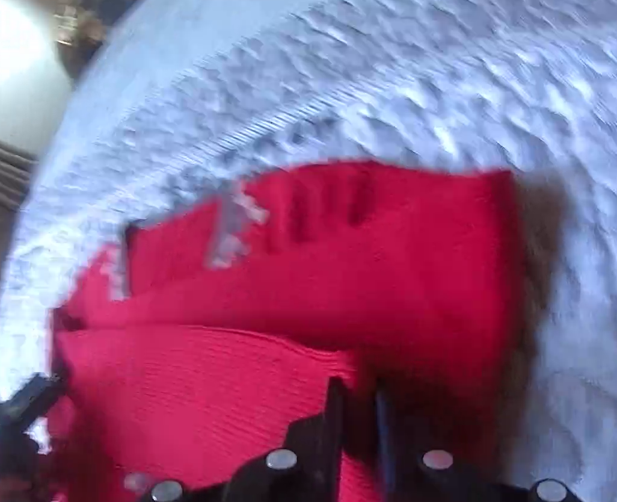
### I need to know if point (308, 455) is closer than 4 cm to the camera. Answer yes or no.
no

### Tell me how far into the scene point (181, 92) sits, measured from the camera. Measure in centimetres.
40.4 cm

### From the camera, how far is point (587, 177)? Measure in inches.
4.8 in

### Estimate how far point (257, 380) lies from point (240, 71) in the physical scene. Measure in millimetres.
300 mm

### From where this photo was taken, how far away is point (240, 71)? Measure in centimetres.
34.0 cm

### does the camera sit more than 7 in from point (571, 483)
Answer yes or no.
no

